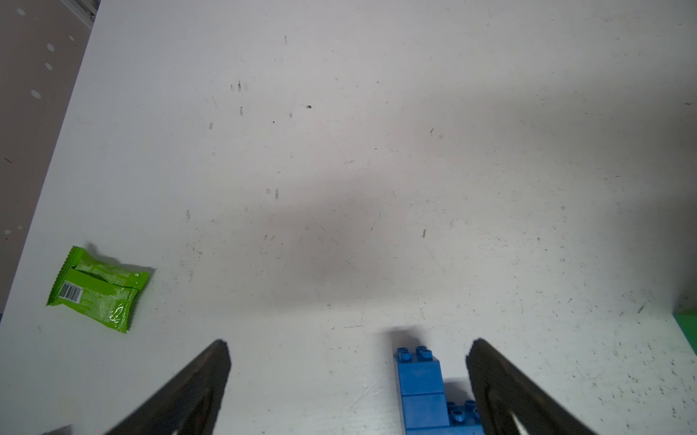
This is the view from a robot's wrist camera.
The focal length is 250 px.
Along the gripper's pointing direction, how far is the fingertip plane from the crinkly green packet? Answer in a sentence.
Only counting the approach direction, the crinkly green packet is forward of the fingertip plane by 11.3 cm.

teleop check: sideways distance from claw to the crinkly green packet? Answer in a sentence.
Compared with the fingertips, the crinkly green packet sits off to the side by 23.4 cm to the left.

